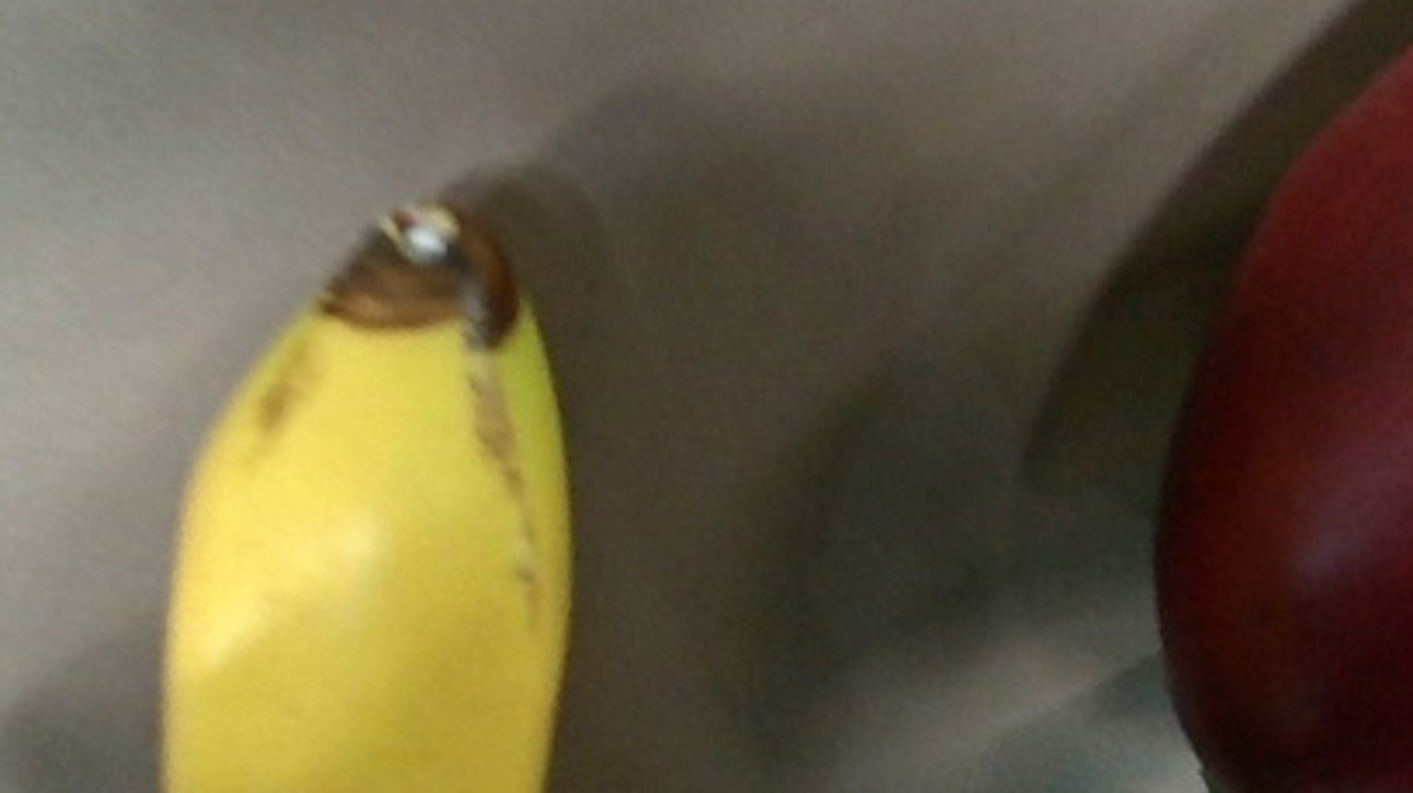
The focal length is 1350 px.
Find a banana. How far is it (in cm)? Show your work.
Location: (358, 749)
Endpoints: (165, 784), (554, 719)
Apparent size = √((554 − 165)² + (784 − 719)²) = 394 px
True size ≈ 3.3 cm
Distance from the camera = focal length × true size ÷ apparent size = 1350 × 3.3 ÷ 394 = 11.3 cm
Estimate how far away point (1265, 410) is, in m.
0.105
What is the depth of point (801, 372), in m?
0.133
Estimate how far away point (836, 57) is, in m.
0.120
